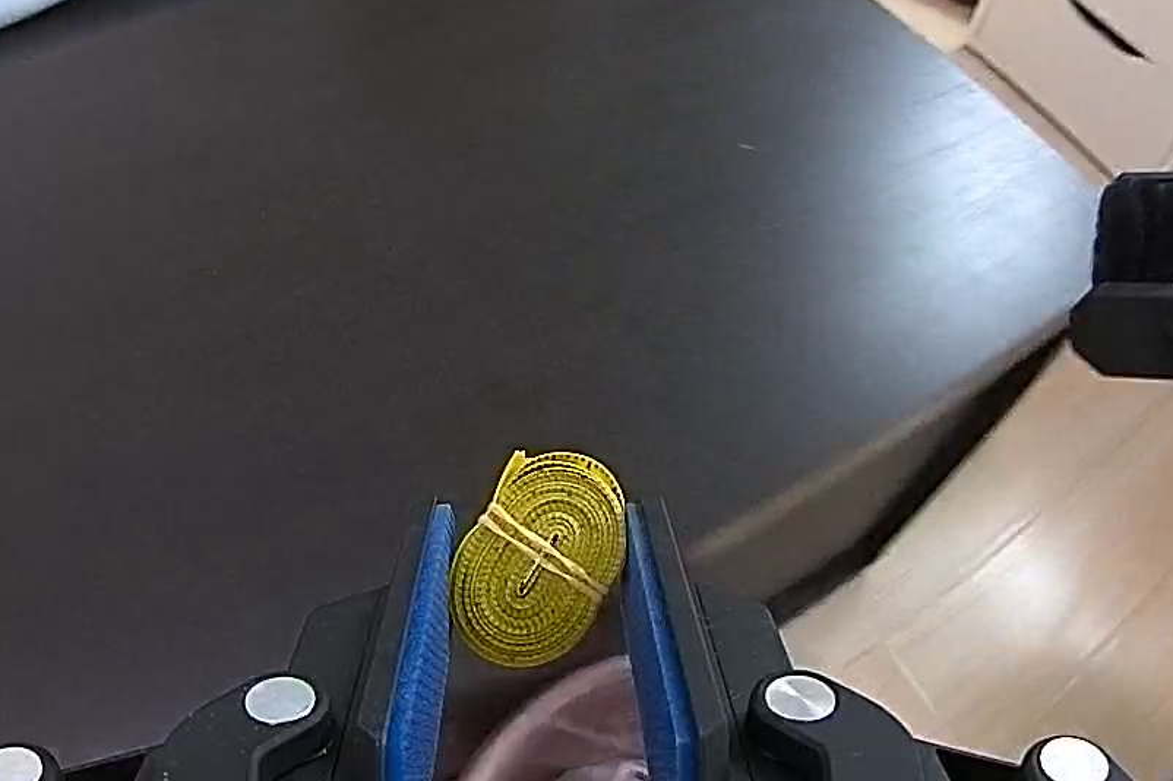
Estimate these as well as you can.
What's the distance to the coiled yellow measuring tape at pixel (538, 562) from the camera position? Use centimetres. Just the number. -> 11.3
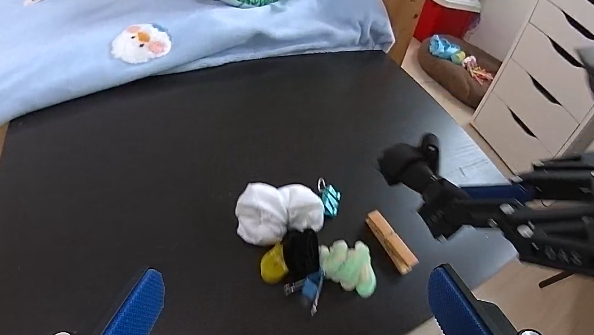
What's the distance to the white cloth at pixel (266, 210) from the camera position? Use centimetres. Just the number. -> 24.8
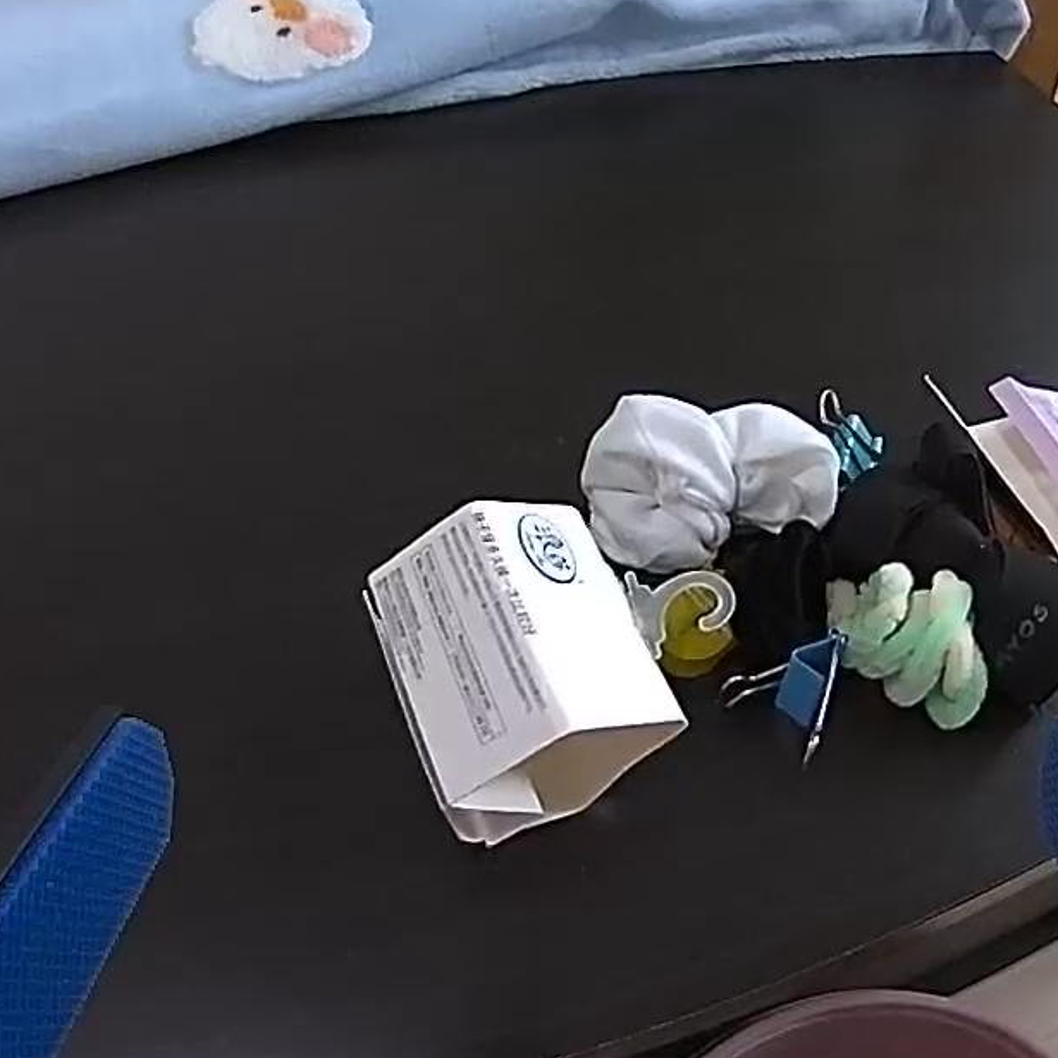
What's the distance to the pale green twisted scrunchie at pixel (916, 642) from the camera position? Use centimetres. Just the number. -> 25.4
